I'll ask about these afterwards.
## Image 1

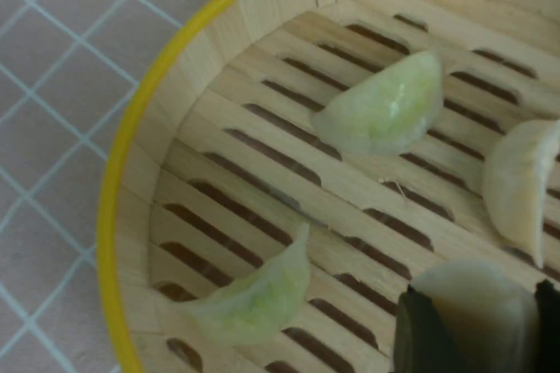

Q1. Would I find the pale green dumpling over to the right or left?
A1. right

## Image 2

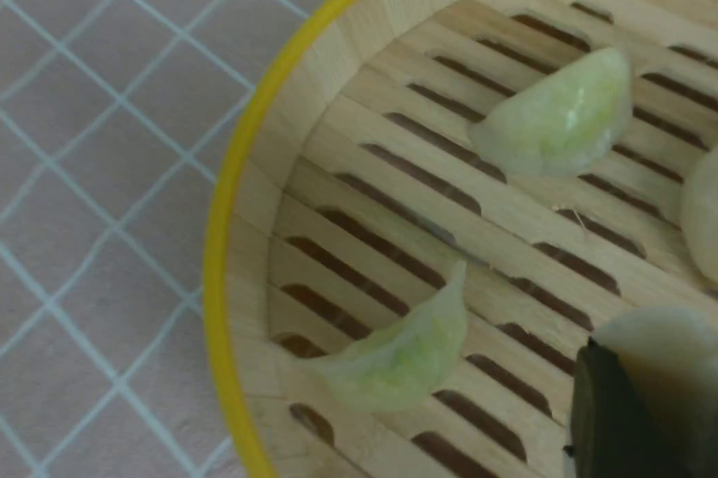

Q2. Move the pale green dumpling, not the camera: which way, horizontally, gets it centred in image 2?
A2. left

